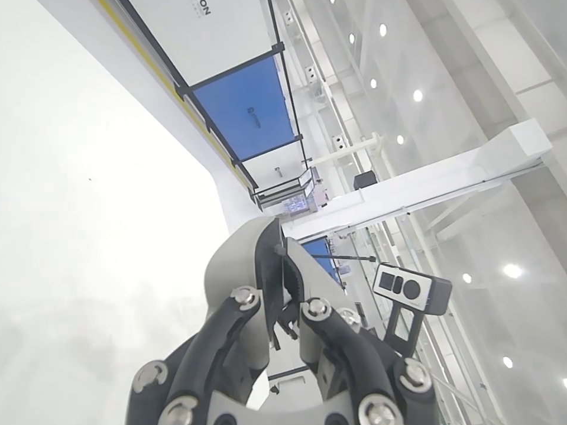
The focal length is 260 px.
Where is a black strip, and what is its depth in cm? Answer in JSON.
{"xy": [278, 48], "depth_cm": 176.7}
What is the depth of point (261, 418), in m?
0.060
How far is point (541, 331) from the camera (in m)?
3.117
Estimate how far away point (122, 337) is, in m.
0.268
